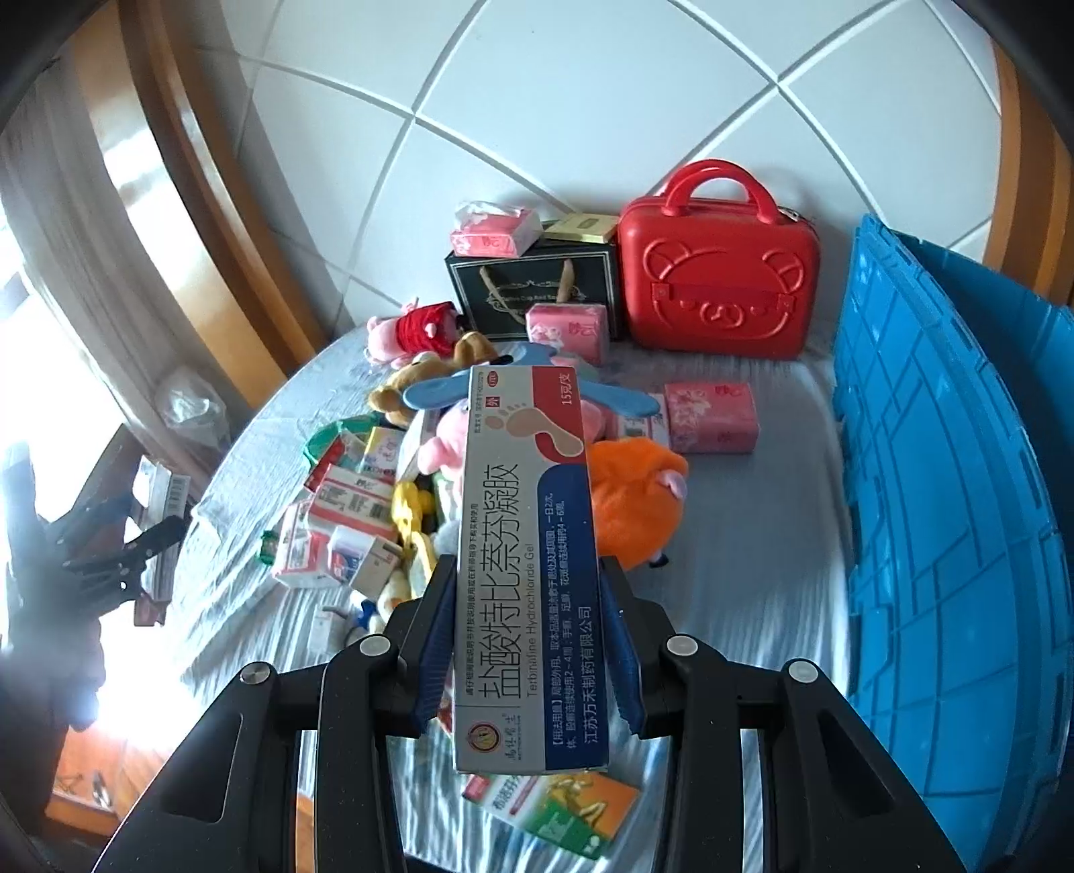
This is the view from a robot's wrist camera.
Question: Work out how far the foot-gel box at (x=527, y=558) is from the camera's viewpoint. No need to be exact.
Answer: 4 inches

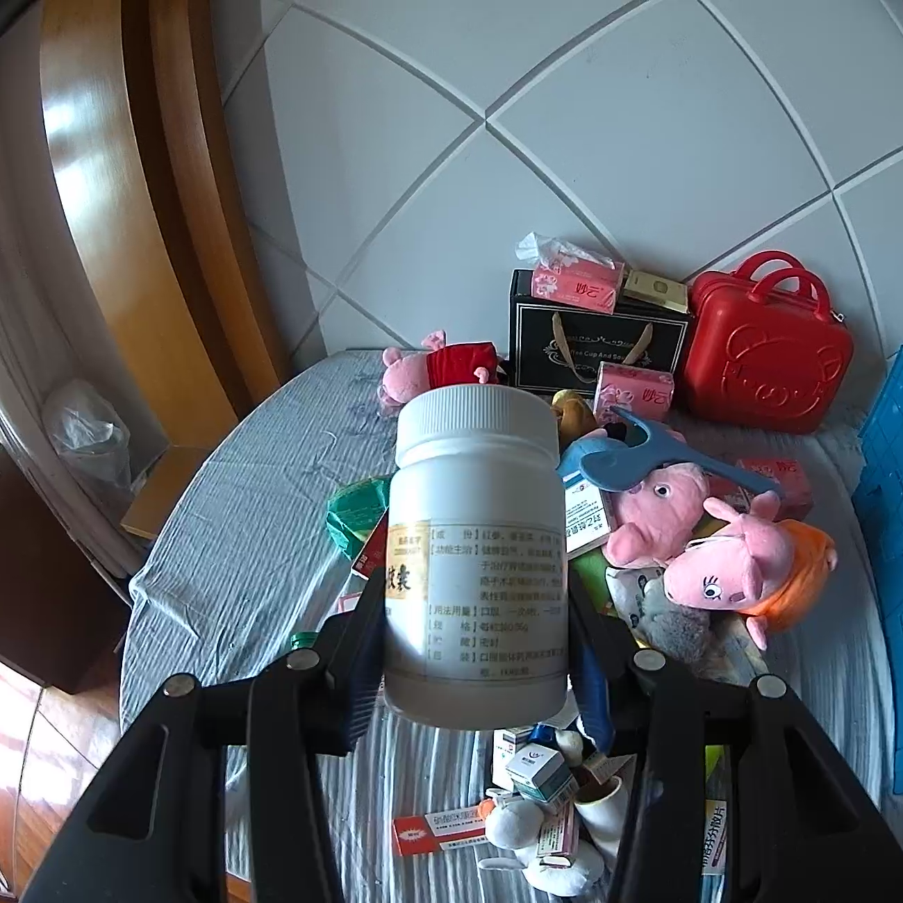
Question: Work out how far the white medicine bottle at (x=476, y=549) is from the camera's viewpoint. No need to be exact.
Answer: 3 inches

